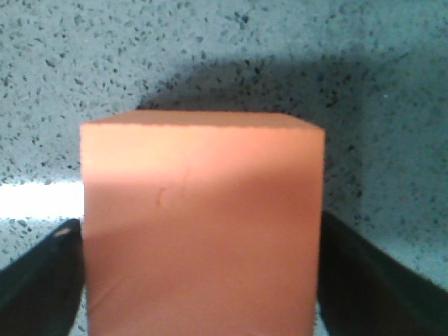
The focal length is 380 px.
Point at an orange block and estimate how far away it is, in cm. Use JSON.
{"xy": [202, 201], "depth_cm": 9.5}
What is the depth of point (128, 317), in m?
0.100
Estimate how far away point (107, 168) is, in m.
0.095
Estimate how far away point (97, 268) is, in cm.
9.8
